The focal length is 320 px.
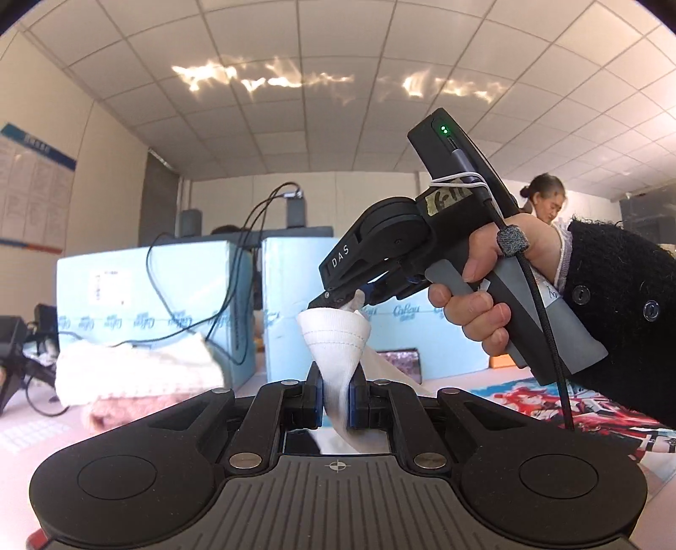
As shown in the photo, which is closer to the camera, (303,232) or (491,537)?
(491,537)

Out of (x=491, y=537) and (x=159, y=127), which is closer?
(x=491, y=537)

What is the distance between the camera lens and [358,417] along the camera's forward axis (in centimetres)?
9.9

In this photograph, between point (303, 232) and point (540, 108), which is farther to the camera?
point (540, 108)

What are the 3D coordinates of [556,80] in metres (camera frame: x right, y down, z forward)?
(1.890, -1.848, 1.795)

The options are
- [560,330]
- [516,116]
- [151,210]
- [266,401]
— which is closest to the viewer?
[266,401]

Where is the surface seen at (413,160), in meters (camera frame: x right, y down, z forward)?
(1.005, -1.787, 3.985)

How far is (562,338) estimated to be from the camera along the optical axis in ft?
0.452

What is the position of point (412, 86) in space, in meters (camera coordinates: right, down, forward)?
(0.642, -1.807, 2.315)

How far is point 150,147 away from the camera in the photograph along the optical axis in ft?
9.730

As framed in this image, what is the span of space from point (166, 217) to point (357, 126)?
2662 mm

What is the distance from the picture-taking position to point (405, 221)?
0.167 m

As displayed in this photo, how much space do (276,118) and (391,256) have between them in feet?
10.599

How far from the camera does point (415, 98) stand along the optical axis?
2.505 metres

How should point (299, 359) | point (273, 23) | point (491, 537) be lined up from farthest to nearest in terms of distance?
point (273, 23) → point (299, 359) → point (491, 537)

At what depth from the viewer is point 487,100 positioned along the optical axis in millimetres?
2376

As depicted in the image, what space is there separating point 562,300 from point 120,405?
0.441m

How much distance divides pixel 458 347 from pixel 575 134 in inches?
147.93

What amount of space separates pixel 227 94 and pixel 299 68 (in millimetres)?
738

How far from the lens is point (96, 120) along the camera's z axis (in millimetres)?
1902

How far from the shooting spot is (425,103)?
2.567 meters

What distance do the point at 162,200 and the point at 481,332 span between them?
4249mm

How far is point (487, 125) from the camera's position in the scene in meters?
2.864
